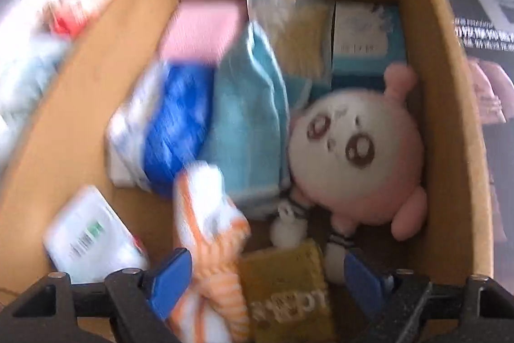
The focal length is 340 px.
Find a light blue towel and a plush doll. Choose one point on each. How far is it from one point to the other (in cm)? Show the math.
Light blue towel: pixel (253, 125), depth ~ 27.0 cm
Plush doll: pixel (357, 152), depth ~ 20.7 cm
Offset in the image plane ~ 7.3 cm
Depth offset = 27.0 - 20.7 = 6.3 cm
Straight-line distance = sqrt(offset in the image plane**2 + depth offset**2) = sqrt(7.3**2 + 6.3**2) = 9.6 cm
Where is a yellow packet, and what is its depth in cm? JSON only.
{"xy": [288, 298], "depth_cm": 21.2}
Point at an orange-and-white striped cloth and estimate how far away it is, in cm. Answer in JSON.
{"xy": [207, 216], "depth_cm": 23.4}
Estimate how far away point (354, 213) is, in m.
0.219
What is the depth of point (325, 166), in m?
0.218
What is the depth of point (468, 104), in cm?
15.8
